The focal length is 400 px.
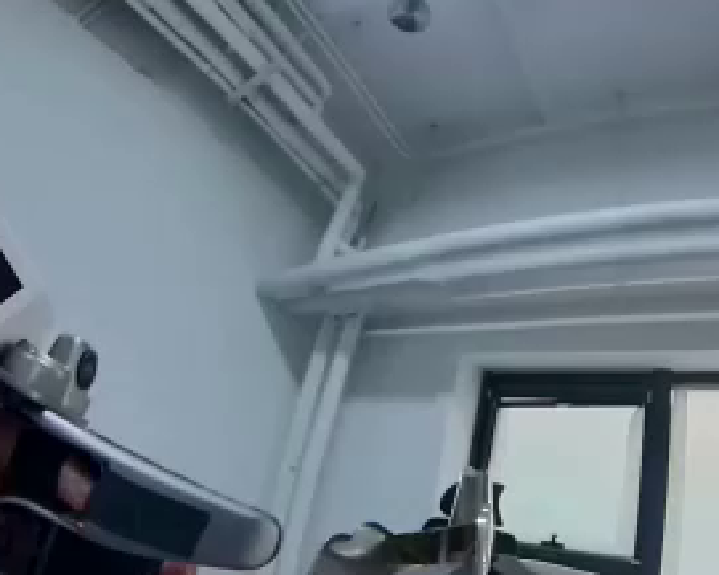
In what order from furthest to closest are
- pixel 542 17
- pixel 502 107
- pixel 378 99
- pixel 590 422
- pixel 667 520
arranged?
pixel 378 99 > pixel 502 107 > pixel 542 17 > pixel 590 422 > pixel 667 520

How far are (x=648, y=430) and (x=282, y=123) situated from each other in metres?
2.34

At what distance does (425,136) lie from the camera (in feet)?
8.79

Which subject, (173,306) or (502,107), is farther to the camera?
(502,107)

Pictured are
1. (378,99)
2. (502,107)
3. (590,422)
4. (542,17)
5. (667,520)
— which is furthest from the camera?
(378,99)

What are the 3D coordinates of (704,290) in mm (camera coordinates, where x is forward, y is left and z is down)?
(1185, -1310, -48)

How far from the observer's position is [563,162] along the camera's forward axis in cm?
193.1

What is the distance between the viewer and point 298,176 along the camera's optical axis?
2.69 m

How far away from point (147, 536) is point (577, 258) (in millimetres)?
1496

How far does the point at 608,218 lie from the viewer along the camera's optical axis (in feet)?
3.64

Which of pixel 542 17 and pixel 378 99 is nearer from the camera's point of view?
pixel 542 17

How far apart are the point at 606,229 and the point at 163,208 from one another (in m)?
1.99

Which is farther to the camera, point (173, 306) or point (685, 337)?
point (173, 306)

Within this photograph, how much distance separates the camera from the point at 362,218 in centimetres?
266.4

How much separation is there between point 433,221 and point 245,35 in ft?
4.48

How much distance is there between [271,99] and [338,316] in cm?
120.2

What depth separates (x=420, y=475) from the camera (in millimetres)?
1683

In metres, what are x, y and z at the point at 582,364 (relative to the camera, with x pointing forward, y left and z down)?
(1.592, -0.998, 0.329)

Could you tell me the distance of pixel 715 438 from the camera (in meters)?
1.14

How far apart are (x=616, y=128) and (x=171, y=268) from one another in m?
2.39

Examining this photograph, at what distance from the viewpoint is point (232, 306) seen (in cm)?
226.3

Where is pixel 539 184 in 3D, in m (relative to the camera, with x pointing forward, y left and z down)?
(1.961, -0.908, -0.575)

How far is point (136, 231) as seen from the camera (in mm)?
1954
